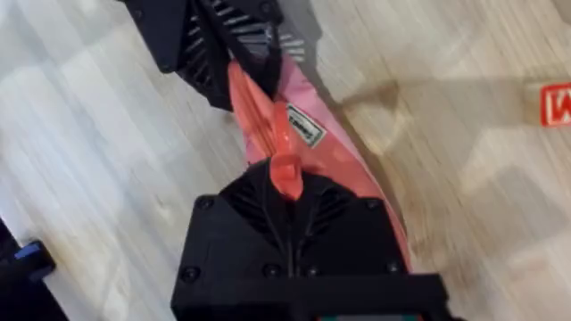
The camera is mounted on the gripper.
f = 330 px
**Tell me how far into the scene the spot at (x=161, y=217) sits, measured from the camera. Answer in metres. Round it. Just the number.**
0.37

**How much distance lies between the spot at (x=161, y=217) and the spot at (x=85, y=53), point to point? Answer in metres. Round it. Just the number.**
0.20

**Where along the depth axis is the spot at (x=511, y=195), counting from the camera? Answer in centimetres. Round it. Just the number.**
27

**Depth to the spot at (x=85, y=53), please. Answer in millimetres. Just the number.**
350

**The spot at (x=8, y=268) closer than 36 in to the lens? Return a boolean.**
True

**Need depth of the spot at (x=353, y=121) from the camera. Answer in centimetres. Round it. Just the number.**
29

